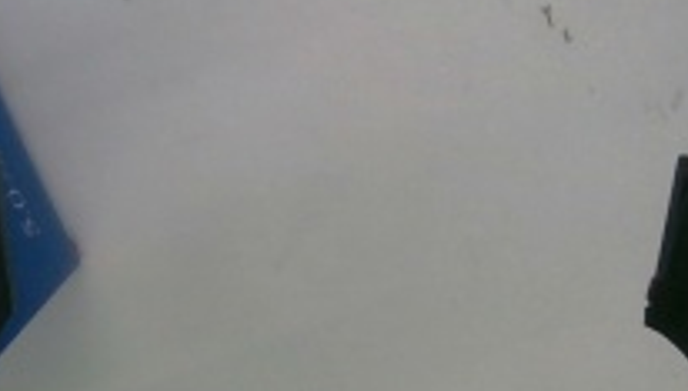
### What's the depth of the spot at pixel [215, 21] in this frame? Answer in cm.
24.3cm

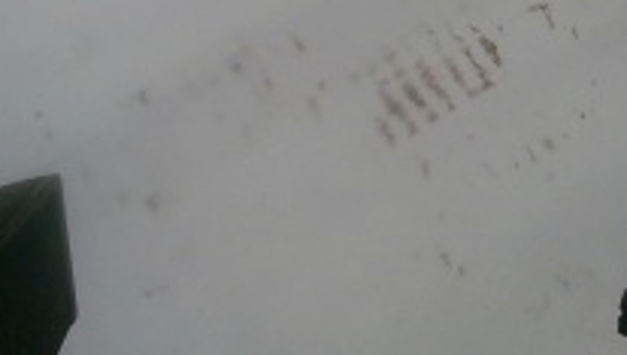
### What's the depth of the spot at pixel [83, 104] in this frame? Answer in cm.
30.8cm

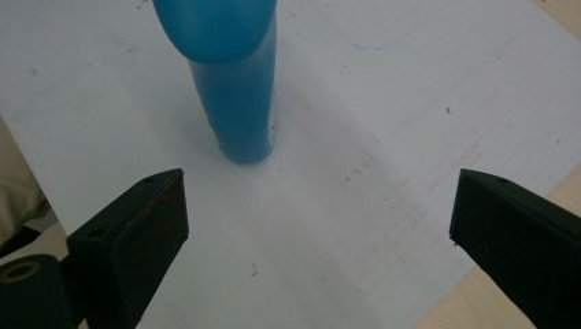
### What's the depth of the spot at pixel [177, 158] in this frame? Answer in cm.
25.4cm

